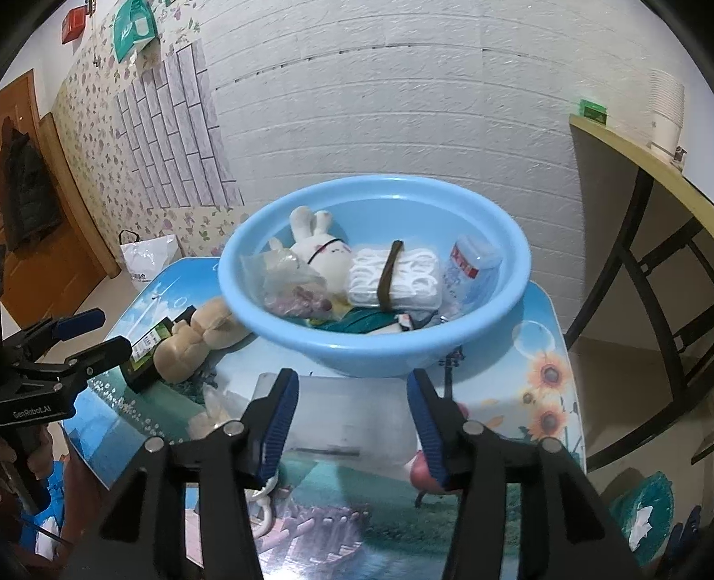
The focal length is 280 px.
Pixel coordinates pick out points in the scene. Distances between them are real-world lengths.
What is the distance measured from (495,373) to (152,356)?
13.20 inches

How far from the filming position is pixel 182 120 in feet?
2.121

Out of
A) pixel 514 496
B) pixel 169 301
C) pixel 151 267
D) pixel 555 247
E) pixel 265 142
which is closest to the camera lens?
pixel 514 496

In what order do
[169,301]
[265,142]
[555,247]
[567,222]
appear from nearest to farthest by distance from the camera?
[169,301] < [567,222] < [555,247] < [265,142]

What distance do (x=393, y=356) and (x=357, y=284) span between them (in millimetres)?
106

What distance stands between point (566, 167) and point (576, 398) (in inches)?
20.99

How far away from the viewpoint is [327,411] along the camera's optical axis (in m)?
0.172

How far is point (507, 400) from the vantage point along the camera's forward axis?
0.623 feet

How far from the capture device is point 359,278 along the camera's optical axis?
230 mm

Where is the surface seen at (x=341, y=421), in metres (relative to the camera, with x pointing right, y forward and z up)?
(-0.010, 0.166, -0.085)

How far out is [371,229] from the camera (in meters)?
0.329

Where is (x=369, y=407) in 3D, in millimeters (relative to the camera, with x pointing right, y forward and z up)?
(8, 172, -78)

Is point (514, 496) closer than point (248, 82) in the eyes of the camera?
Yes

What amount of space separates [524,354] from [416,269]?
0.431ft

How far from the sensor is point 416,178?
300 mm

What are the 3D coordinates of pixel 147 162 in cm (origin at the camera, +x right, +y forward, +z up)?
(-84.9, 80.7, 53.3)

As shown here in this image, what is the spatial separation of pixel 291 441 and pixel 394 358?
0.092 m

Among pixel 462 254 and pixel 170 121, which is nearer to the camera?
pixel 462 254

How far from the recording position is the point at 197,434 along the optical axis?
0.535 ft

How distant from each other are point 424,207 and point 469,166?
0.353m

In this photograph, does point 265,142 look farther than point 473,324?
Yes

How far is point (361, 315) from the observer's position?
0.221 meters

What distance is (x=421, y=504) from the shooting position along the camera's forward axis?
141 mm
